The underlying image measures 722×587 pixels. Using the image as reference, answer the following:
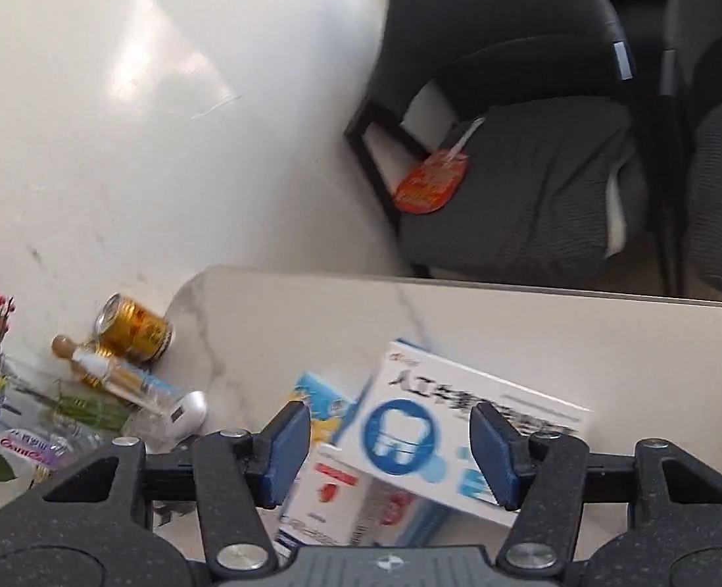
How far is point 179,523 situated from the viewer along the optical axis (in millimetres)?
434

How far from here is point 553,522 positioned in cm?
6.3

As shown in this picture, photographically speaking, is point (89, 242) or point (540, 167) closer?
point (89, 242)

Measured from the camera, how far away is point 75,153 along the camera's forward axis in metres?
0.537

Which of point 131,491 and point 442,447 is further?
point 442,447

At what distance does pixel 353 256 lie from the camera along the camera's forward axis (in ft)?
3.052

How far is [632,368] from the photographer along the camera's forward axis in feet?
0.910

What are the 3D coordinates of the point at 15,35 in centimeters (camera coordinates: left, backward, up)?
(44.1, -44.3, 32.3)

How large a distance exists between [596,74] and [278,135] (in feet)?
1.958

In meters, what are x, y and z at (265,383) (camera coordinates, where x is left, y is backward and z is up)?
(0.092, -0.466, -0.087)

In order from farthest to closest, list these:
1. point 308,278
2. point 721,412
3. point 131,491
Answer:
point 308,278 > point 721,412 > point 131,491

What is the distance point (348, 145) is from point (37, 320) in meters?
0.615

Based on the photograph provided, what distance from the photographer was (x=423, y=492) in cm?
25.2

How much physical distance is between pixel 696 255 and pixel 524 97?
0.528m

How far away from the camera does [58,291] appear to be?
21.26 inches

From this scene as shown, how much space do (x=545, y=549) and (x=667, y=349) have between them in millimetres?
272

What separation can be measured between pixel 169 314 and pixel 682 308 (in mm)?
606

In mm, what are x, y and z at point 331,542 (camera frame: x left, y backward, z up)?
(20, -278, -154)

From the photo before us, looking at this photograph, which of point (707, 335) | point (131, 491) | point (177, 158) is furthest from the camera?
point (177, 158)

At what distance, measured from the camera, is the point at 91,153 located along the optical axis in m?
0.555

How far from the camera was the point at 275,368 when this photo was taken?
18.49 inches

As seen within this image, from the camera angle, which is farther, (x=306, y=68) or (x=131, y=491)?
(x=306, y=68)

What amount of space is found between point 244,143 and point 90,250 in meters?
0.294
